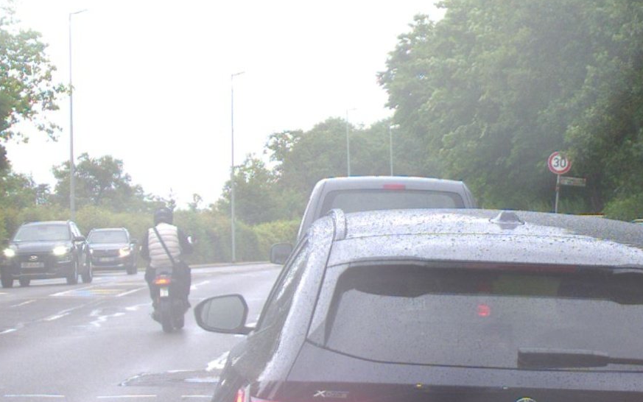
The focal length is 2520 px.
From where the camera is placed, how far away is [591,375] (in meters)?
6.73

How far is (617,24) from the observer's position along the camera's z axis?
1683 inches

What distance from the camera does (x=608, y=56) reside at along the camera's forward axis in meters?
44.3

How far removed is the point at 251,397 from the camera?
6.74m

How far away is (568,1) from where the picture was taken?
145 ft

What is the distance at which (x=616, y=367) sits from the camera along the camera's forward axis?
22.3 feet

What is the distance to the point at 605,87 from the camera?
41.5m

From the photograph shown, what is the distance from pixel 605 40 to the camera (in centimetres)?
4421

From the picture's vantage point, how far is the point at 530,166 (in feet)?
229
